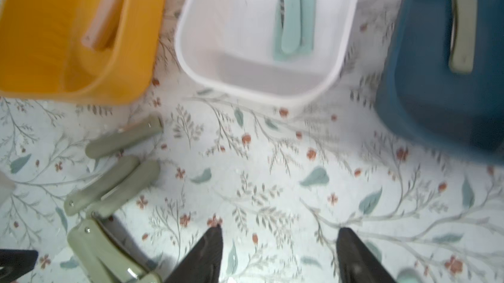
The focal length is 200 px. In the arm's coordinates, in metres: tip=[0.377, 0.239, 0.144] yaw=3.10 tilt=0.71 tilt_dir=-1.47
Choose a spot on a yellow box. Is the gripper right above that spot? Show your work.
Yellow box: at (46, 67)
Spot straight below the gripper: (295, 205)
Error right in the picture ≈ -0.320 m
Error up in the picture ≈ 0.157 m
Picture right, in the arm's axes = (cos(yaw), sin(yaw)) = (cos(3.10), sin(3.10)) = (-0.999, 0.042)
Picture up, in the arm's axes = (-sin(yaw), cos(yaw)) = (-0.042, -0.999)
Move = error right × picture right + error up × picture up = -0.320 × (-0.999, 0.042) + 0.157 × (-0.042, -0.999) = (0.313, -0.170) m
New position = tip + move = (0.377, 0.239) + (0.313, -0.170) = (0.690, 0.069) m
Distance to move = √(0.313² + (-0.170)²) = 0.356 m
Lined up (within 0.02 m)? 0.356 ≥ 0.02, so no
